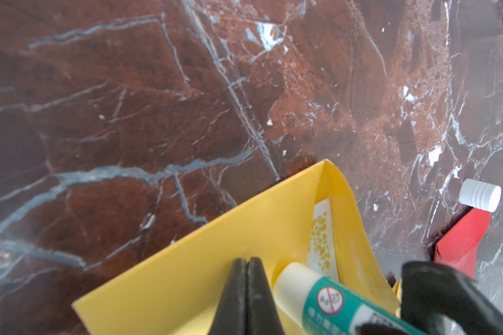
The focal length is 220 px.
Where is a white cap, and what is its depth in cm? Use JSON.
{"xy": [480, 195], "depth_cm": 20.3}
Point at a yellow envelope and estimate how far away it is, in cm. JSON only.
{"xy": [205, 255], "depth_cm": 8.9}
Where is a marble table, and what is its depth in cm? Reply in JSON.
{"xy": [135, 82], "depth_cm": 7.0}
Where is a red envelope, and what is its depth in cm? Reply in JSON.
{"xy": [457, 241], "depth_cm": 21.4}
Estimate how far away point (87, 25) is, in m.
0.062
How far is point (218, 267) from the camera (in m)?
0.092
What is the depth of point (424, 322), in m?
0.074
